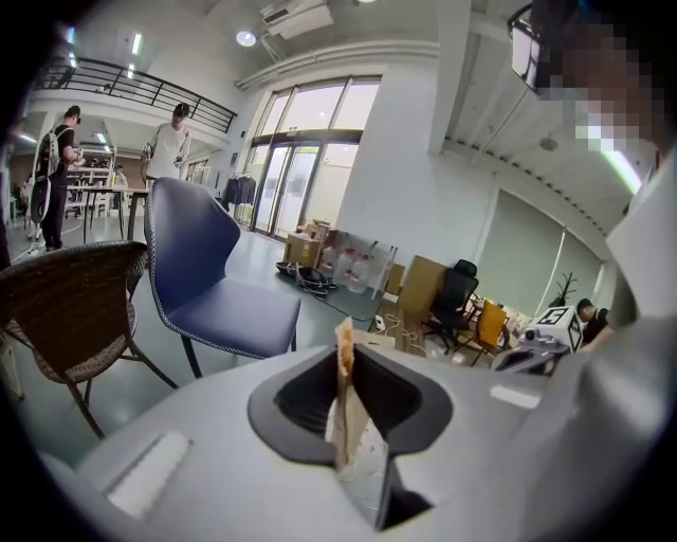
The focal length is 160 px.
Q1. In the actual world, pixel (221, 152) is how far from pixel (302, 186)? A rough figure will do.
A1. 351 cm

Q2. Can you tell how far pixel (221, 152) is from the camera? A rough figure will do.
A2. 365 cm

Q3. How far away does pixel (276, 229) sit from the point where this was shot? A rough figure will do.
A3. 358 cm

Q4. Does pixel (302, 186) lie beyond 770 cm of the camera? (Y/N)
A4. N

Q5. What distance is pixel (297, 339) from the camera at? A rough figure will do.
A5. 106 cm

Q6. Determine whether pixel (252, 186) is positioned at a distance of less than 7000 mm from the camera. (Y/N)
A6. Y

